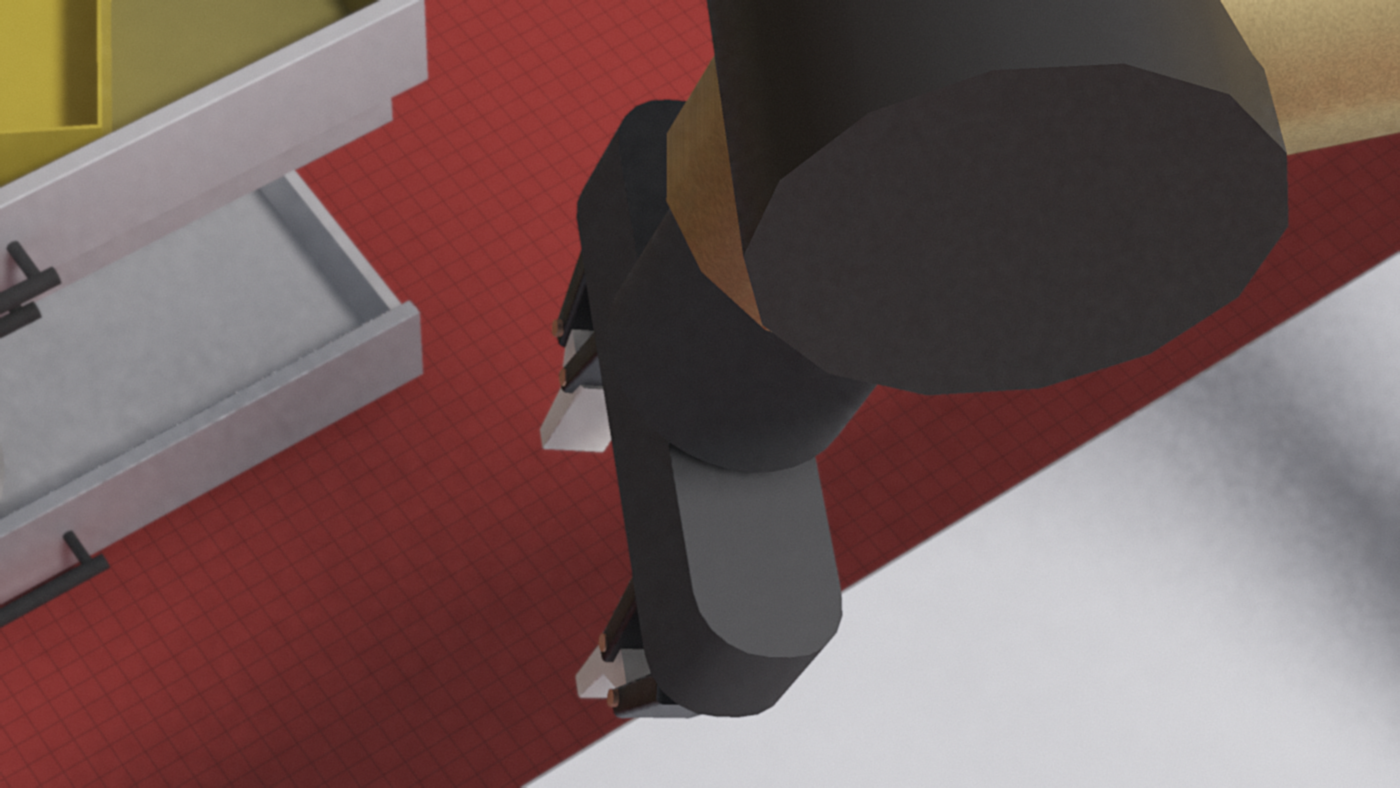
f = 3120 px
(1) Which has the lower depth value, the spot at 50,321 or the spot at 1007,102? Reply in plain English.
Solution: Of the spot at 1007,102 and the spot at 50,321, the one nearer the lens is the spot at 1007,102.
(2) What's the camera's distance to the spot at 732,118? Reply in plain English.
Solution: From where the picture was taken, the spot at 732,118 is about 23.9 inches away.
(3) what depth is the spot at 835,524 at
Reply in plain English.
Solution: In this image, the depth of the spot at 835,524 is roughly 80.7 inches.
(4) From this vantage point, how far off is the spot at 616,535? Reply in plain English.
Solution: Along the camera's viewing axis, the spot at 616,535 is 80.3 inches out.
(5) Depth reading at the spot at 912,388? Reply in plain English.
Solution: The range from the camera to the spot at 912,388 is 25.1 inches.
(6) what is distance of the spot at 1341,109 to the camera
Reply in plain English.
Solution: Relative to the camera, the spot at 1341,109 sits at a depth of 23.9 inches.
